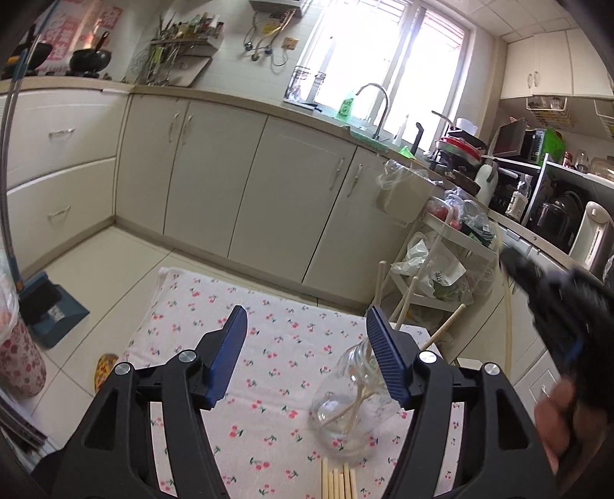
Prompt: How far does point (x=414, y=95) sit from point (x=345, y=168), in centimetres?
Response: 104.6

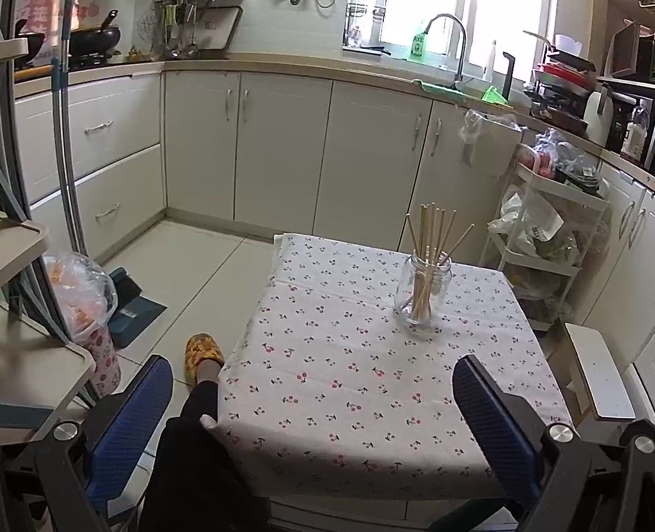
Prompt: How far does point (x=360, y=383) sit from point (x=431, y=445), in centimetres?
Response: 13.3

